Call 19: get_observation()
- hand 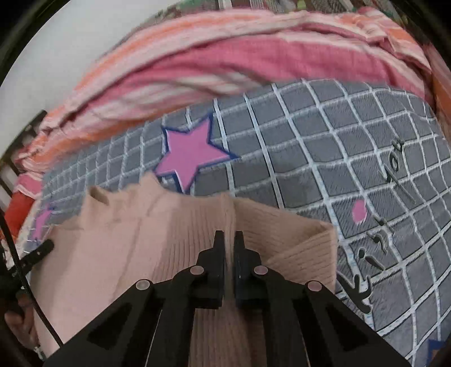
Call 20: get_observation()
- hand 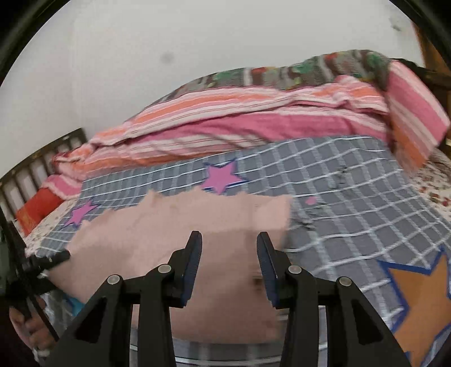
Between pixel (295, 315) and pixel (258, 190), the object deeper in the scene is pixel (258, 190).
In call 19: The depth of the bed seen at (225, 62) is 0.193 m.
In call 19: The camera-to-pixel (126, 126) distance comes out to 0.282 m.
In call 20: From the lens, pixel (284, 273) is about 0.075 m away.
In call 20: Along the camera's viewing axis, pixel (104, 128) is 0.873 m out.
